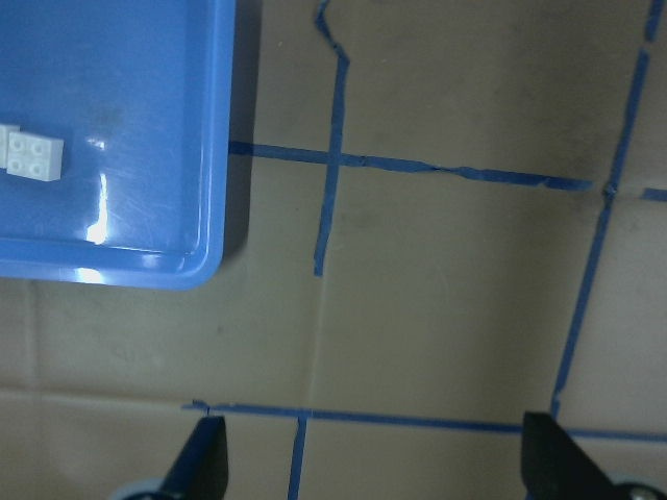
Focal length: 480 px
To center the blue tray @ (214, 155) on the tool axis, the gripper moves ten centimetres to the left and eleven centimetres up.
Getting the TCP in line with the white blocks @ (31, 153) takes twenty-five centimetres to the left and eleven centimetres up.
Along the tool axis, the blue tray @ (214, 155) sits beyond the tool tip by twenty-two centimetres.
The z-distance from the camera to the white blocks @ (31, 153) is thirty-seven centimetres.
